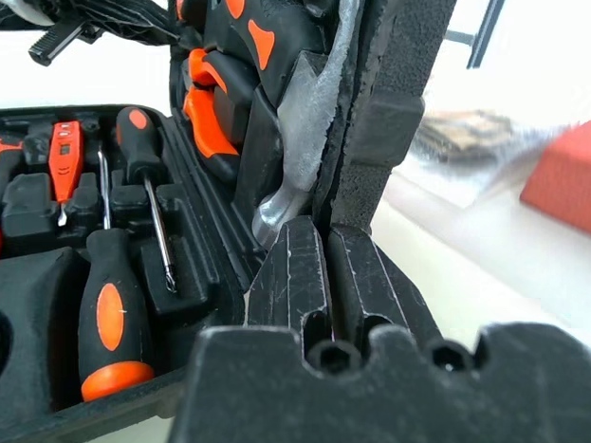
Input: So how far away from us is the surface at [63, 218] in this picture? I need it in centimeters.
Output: 17.7 centimeters
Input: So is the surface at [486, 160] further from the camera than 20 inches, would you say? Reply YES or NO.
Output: NO
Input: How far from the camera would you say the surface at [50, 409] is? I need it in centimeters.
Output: 10.7 centimeters
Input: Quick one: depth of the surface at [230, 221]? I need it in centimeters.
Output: 13.0 centimeters
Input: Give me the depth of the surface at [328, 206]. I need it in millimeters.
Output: 85 millimeters
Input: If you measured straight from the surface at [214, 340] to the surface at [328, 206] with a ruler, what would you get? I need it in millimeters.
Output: 50 millimeters
